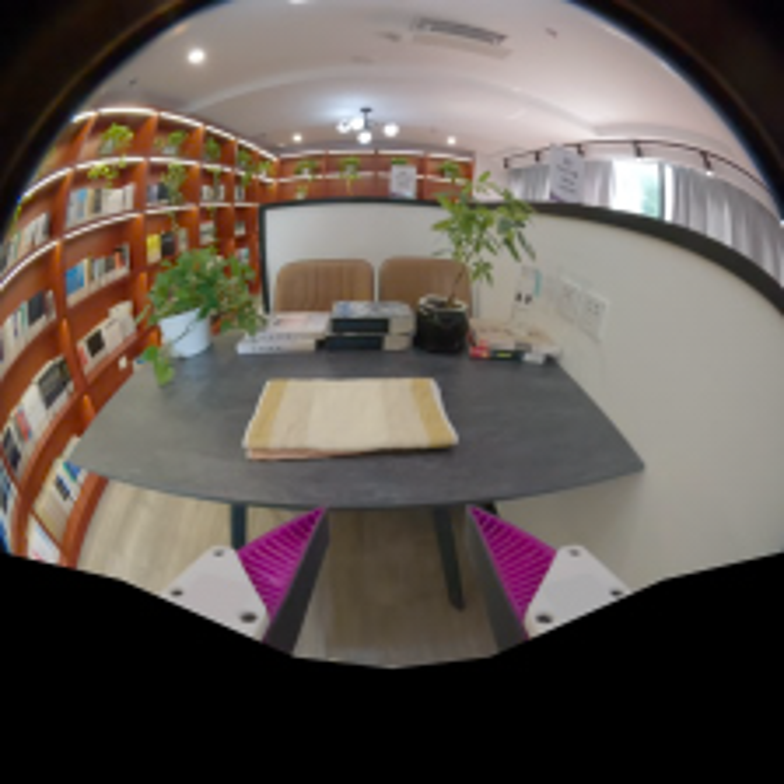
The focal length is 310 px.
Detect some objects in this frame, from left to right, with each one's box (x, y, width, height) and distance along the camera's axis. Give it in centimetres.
1. green plant: [136, 248, 130, 137]; 62.6 cm
2. white plant pot: [161, 308, 49, 49]; 68.1 cm
3. folded beige striped cloth: [242, 378, 216, 80]; 49.2 cm
4. brown chair: [273, 259, 101, 53]; 116.5 cm
5. book: [322, 332, 91, 18]; 73.8 cm
6. book: [332, 301, 84, 35]; 72.0 cm
7. green plant: [340, 158, 20, 34]; 380.9 cm
8. brown chair: [378, 256, 94, 56]; 124.4 cm
9. white paper sign: [388, 164, 28, 36]; 146.8 cm
10. black plant pot: [413, 294, 56, 60]; 73.0 cm
11. white paper sign: [550, 147, 34, 56]; 62.3 cm
12. white wall socket: [578, 290, 31, 50]; 58.4 cm

